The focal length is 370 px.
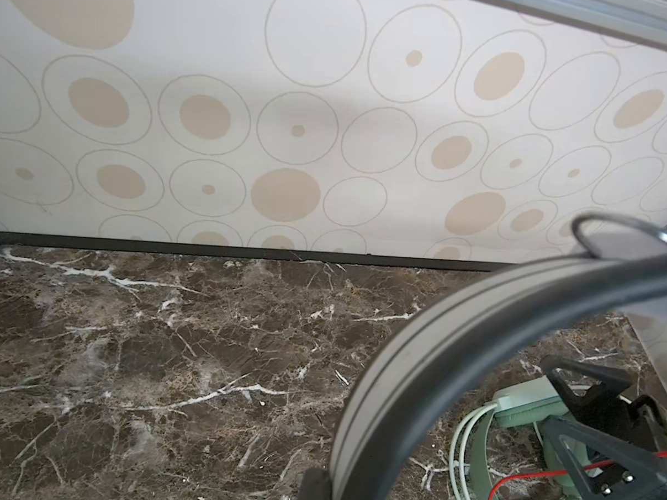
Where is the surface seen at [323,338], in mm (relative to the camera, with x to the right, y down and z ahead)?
(-16, 128, 560)

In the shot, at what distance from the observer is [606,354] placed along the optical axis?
2.222 ft

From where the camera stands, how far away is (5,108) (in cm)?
41.7

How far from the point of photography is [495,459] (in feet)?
1.709

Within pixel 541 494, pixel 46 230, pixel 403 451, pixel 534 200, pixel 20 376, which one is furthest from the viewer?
pixel 534 200

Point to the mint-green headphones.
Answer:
(489, 464)

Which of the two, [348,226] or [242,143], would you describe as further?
[348,226]

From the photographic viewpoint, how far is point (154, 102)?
43.3 cm

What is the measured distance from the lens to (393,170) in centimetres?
55.6

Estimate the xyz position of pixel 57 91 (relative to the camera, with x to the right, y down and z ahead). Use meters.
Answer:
(-0.293, -0.156, 0.410)

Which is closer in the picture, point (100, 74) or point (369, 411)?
point (369, 411)

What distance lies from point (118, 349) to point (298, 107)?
36.9cm

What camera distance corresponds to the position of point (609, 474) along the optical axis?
0.292 metres

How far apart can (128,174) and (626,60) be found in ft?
2.077

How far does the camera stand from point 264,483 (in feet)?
1.428

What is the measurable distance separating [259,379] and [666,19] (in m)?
0.593

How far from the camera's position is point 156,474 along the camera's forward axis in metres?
0.415

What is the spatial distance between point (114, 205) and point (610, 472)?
640 millimetres
